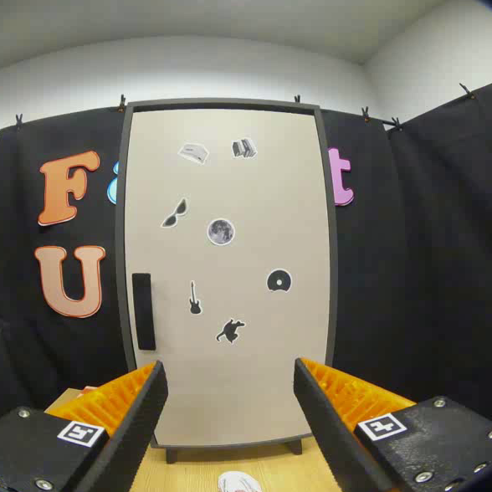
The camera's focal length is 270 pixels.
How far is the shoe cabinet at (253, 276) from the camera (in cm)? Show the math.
True size ~ 35.4 cm
Opposite edges: (118, 282), (336, 273)
Size in the image = sqrt((336 - 118)**2 + (282 - 273)**2) = 218 px
Distance = focal length * true size / size in the image = 270 * 35.4 / 218 = 43.8 cm
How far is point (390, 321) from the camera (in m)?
1.031
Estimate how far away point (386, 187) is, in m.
1.054
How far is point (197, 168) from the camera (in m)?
0.421
